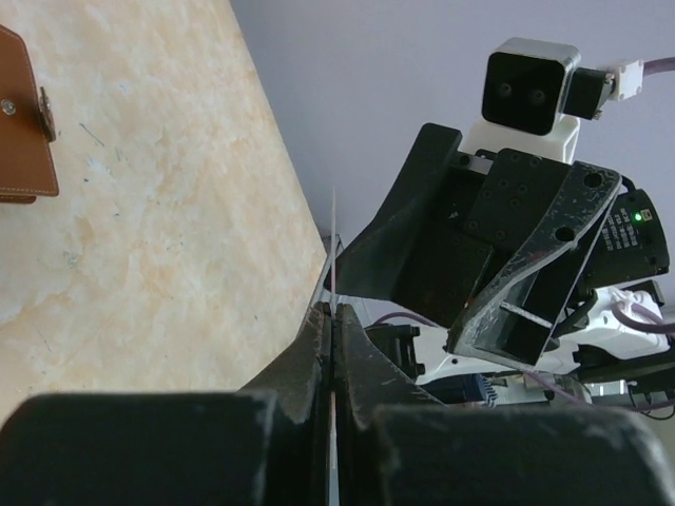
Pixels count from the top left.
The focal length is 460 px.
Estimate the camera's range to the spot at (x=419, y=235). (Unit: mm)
248 millimetres.
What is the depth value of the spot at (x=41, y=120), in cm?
28.0 centimetres.
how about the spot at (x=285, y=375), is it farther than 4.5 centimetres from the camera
Yes.
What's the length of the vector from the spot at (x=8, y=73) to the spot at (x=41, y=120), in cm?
3.0 centimetres.
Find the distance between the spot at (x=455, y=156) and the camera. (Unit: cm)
25.3 centimetres.
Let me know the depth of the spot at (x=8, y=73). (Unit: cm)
26.6 centimetres.
